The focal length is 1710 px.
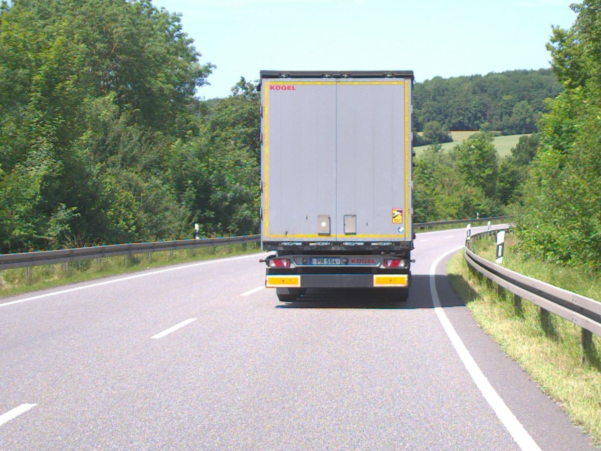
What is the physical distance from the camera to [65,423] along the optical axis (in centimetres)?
1268

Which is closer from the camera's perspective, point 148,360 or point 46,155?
point 148,360

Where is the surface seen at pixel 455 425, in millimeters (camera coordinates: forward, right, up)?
(12540, 1142, -1463)

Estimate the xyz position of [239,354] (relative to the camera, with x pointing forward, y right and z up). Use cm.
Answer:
(1897, -68, -143)

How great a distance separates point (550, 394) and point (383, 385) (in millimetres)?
1633

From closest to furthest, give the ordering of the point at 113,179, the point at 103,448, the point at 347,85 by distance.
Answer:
the point at 103,448 < the point at 347,85 < the point at 113,179

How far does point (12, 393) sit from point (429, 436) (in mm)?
4438

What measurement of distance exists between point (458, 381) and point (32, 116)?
3698 cm

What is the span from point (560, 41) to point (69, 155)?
19.7 metres

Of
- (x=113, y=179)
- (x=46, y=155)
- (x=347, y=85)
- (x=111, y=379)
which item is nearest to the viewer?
(x=111, y=379)

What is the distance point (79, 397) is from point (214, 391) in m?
1.23

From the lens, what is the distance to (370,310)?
27764mm

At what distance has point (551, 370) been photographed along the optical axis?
1605cm

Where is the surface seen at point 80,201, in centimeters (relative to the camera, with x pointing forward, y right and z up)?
(5829, -748, 82)

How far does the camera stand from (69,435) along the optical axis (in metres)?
11.9

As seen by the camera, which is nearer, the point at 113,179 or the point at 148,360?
the point at 148,360

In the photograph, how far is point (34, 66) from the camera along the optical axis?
182 ft

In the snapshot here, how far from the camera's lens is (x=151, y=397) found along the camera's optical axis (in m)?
14.5

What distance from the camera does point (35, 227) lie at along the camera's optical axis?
46.4m

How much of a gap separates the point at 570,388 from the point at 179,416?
351cm

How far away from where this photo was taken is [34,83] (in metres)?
51.8

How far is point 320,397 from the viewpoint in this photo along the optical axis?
14505mm

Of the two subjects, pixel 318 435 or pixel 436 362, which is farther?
pixel 436 362
